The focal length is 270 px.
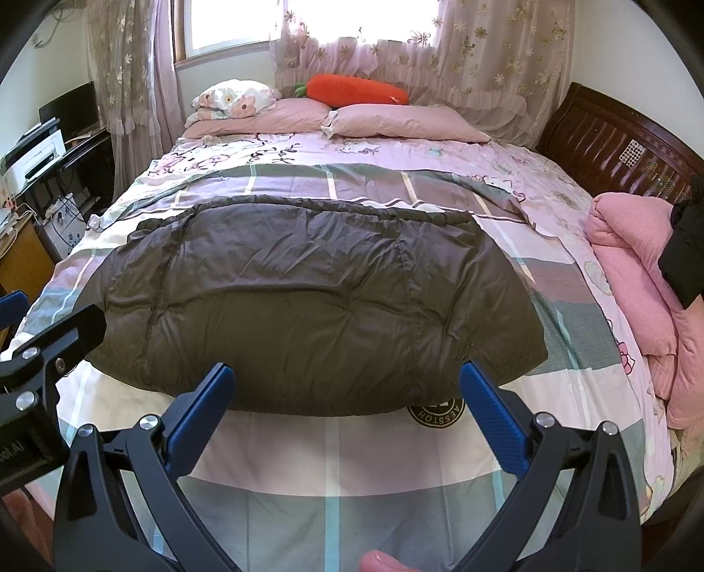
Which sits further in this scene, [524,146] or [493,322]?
[524,146]

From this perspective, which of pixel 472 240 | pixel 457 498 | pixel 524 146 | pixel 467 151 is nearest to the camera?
pixel 457 498

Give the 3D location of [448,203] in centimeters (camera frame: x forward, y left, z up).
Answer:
(58.6, -23.5, 19.7)

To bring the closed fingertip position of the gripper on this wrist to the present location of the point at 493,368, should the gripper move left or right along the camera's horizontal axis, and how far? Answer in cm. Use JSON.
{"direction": "right", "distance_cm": 14.8}

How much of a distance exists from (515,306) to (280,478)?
0.314 metres

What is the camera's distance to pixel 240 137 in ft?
2.906

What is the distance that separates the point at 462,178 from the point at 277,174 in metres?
0.495

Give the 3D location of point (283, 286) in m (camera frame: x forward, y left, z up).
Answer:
(0.241, 0.059, 0.001)

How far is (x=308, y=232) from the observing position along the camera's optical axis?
0.284m

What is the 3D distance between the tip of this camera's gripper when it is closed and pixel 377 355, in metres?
0.116

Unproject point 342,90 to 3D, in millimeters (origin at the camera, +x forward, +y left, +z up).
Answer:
(979, 25, 872)

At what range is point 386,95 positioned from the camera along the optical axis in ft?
3.275

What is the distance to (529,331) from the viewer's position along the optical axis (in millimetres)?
247

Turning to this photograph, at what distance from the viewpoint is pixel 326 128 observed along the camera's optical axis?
0.883m

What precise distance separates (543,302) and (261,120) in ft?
3.595

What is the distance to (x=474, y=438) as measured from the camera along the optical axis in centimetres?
25.9

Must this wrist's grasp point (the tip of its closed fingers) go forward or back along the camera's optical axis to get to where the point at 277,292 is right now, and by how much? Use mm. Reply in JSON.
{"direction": "forward", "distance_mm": 112}

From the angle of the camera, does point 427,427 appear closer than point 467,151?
Yes

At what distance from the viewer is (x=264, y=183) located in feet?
1.994

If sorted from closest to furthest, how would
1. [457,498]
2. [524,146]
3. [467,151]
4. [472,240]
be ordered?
1. [457,498]
2. [472,240]
3. [467,151]
4. [524,146]

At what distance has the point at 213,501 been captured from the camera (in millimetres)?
197

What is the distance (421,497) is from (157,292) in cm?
36.8

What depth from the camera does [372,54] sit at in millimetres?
923

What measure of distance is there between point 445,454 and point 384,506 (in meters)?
0.090

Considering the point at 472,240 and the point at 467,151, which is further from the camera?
the point at 467,151

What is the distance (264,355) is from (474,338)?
20.1 cm

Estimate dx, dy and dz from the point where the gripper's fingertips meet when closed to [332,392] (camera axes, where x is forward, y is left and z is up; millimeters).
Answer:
(106, 15, -59)
